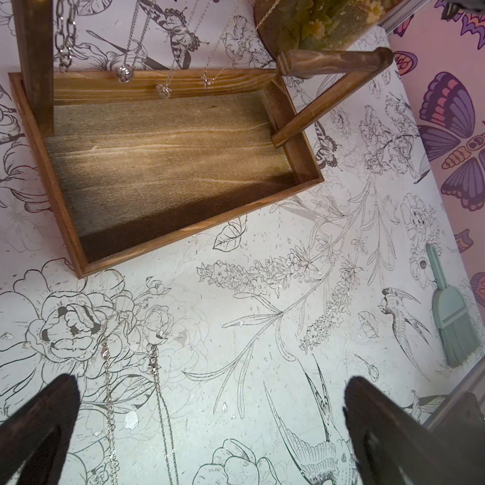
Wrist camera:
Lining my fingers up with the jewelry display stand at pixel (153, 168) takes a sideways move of 6.0 cm to the left.
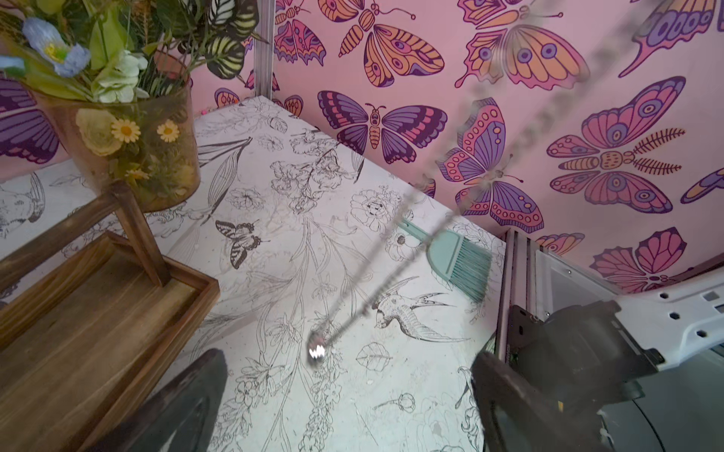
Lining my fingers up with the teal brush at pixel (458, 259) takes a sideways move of 20.3 cm to the right.
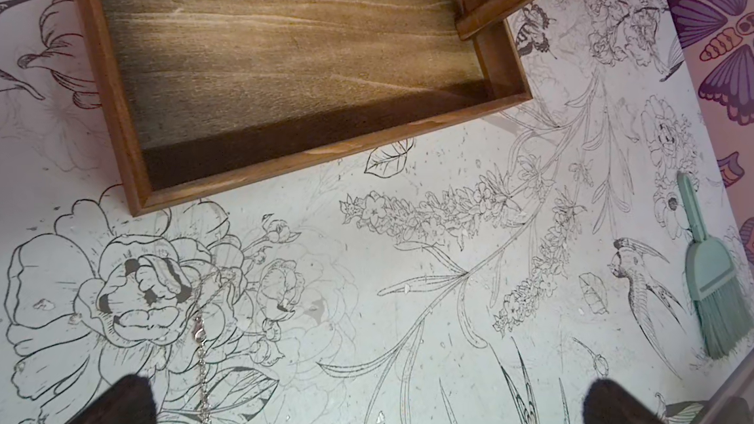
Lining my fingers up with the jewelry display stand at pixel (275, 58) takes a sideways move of 6.1 cm to the left.
